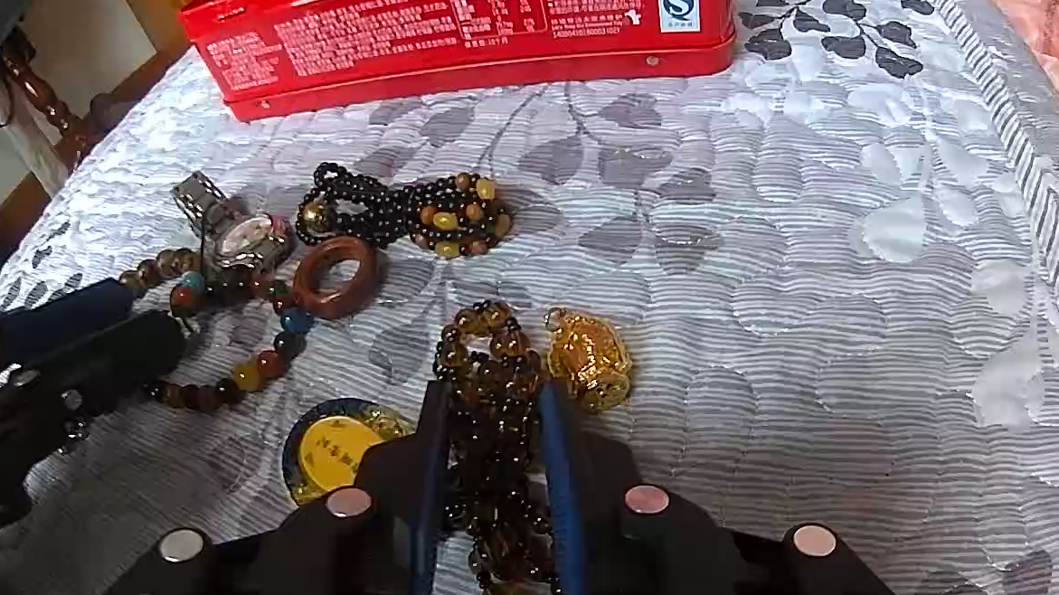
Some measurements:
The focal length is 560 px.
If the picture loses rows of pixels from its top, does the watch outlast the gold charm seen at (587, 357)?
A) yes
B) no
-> B) no
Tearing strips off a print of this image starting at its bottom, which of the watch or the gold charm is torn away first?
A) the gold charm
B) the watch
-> A) the gold charm
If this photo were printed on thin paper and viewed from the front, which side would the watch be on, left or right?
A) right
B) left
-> B) left
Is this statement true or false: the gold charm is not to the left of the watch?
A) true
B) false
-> A) true
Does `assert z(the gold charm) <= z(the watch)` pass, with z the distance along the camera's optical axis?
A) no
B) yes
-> B) yes
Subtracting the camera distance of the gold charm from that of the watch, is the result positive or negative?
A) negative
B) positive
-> B) positive
